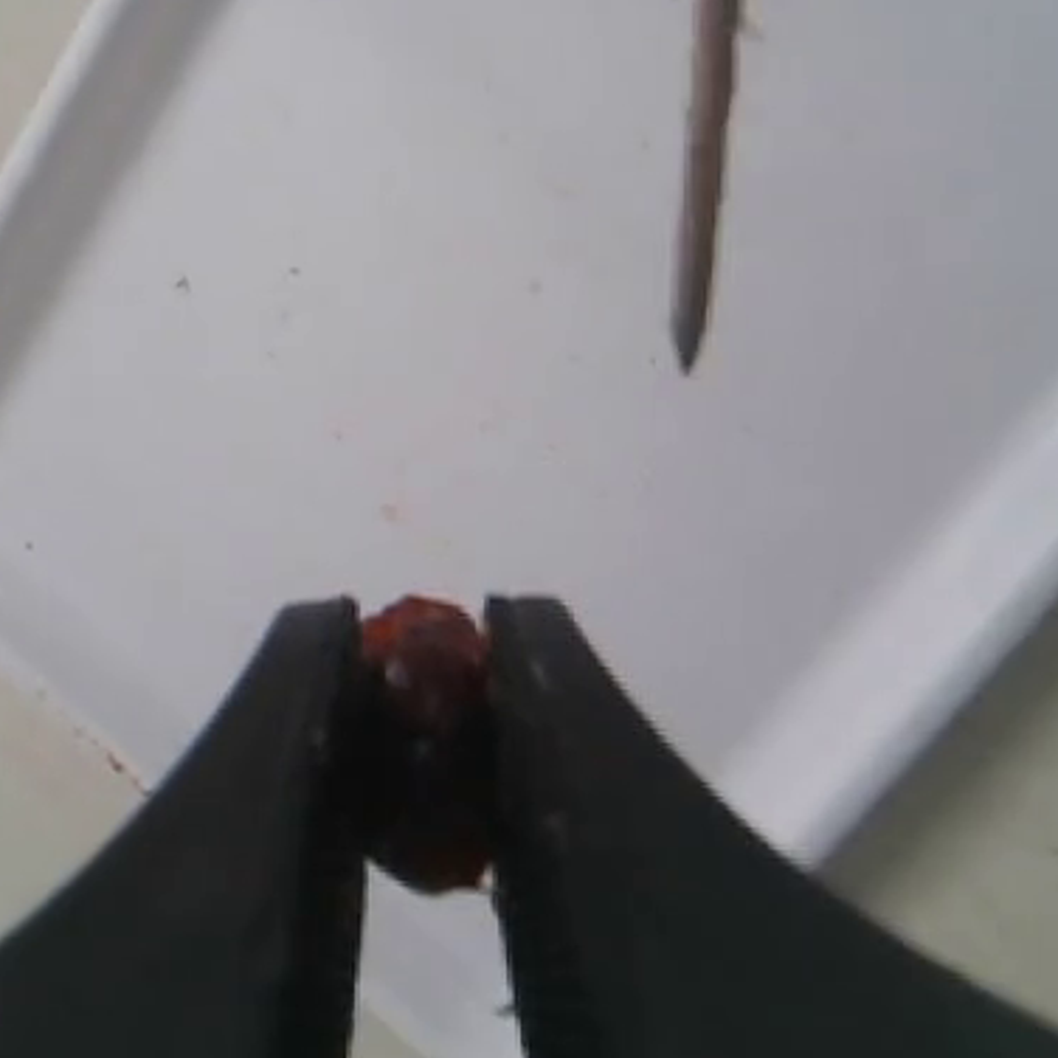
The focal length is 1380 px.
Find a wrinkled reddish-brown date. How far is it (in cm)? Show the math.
Position in the image: (423, 713)
Opposite edges: (423, 597), (423, 890)
Size in pixels = 890 - 597 = 293 px
True size: about 2.2 cm
Depth = focal length * true size / size in pixels = 1380 * 2.2 / 293 = 10.4 cm
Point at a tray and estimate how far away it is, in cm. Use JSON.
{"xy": [291, 319], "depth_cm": 26.1}
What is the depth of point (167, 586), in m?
0.275
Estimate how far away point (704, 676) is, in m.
0.242
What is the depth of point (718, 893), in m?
0.073
